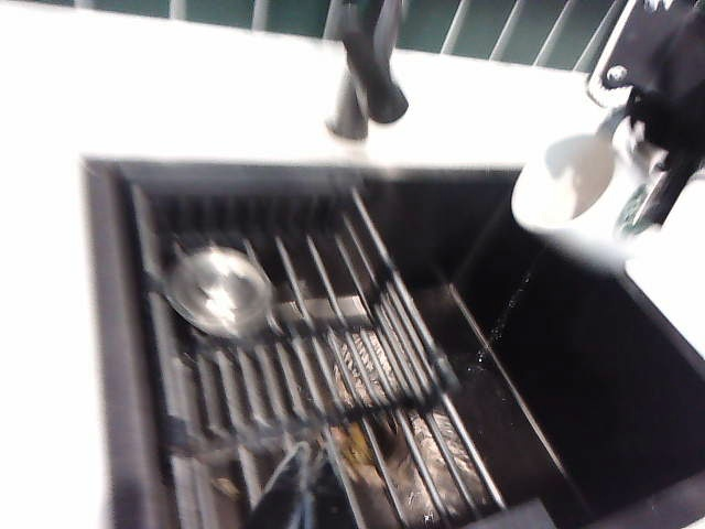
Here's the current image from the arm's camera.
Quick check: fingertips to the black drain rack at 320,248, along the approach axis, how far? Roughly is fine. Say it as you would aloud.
three hundred ninety-three millimetres
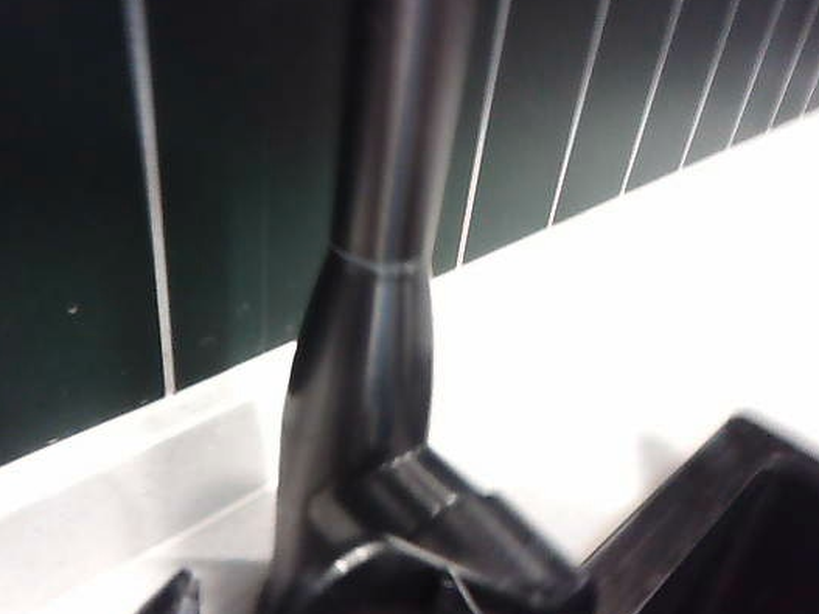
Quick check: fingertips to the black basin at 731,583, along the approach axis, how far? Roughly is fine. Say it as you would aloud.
one hundred eighty-one millimetres
